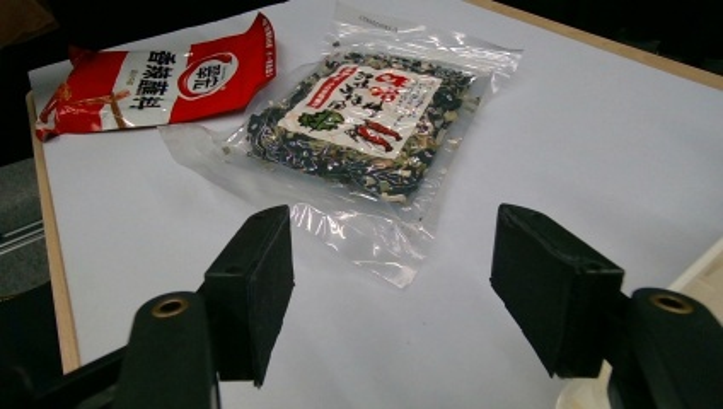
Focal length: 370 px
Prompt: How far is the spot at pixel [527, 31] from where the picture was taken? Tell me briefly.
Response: Estimated at 42.2 cm.

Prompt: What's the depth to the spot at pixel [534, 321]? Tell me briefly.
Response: Close to 8.3 cm.

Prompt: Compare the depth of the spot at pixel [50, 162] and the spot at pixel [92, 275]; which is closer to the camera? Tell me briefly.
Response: the spot at pixel [92, 275]

